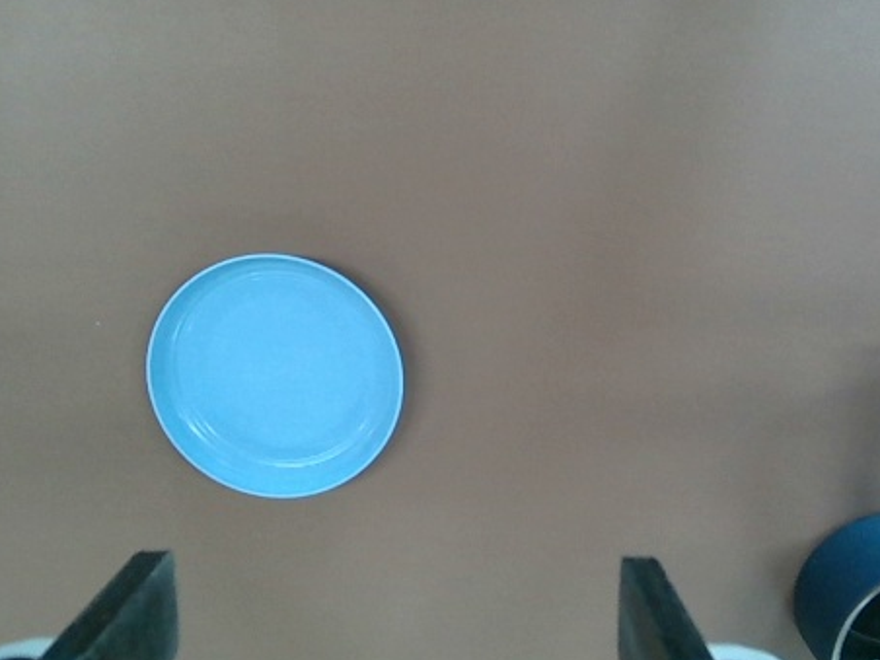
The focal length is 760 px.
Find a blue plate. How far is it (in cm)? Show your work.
Location: (275, 361)
Edge pixels: (148, 376), (402, 376)
Size in the image = 402 - 148 = 254 px
Physical size ~ 19.7 cm
Distance from the camera = focal length * physical size / size in the image = 760 * 19.7 / 254 = 58.9 cm
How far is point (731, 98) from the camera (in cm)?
55.9
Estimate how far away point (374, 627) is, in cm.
65.8
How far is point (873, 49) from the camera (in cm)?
55.1
